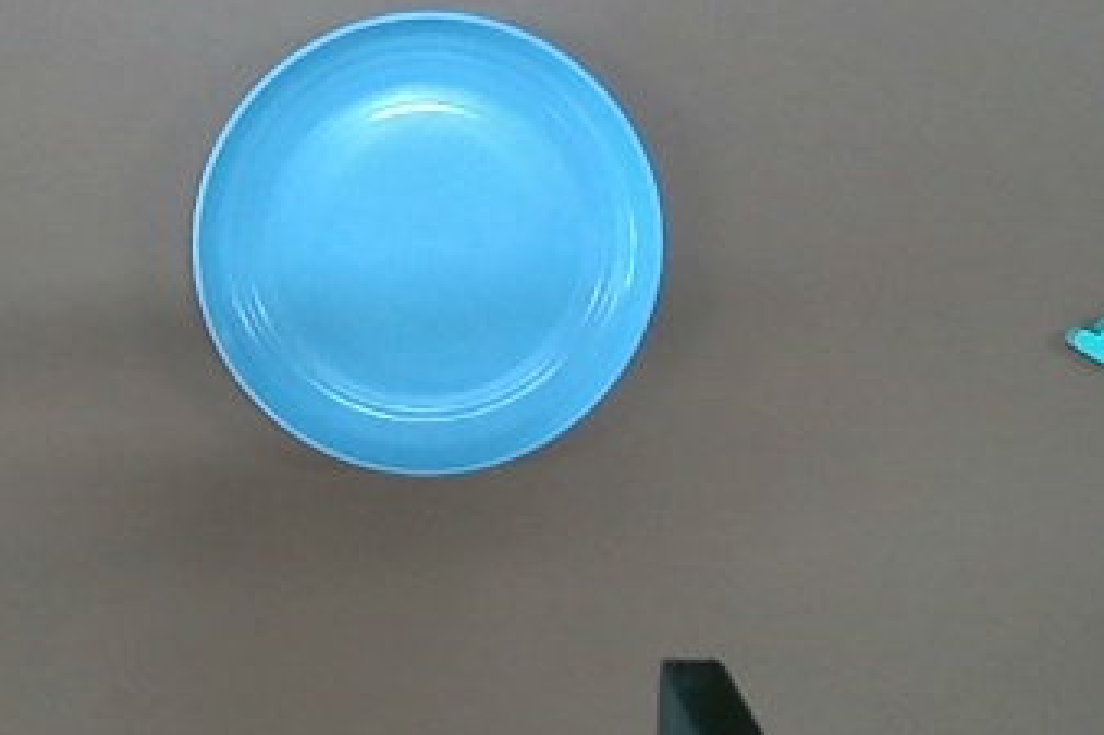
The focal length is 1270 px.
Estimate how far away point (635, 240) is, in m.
0.537
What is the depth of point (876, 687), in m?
0.586
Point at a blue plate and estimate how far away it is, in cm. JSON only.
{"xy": [429, 227], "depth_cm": 54.9}
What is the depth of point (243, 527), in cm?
57.0
